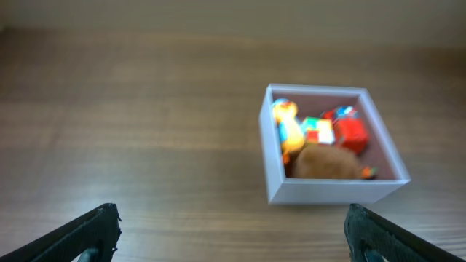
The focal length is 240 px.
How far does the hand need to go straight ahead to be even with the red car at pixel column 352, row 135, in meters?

0.297

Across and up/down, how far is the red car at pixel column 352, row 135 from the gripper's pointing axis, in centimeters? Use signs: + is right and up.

+20.8, -11.5

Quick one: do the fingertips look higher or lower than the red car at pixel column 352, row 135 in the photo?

lower

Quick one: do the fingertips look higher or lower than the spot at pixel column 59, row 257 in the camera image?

higher

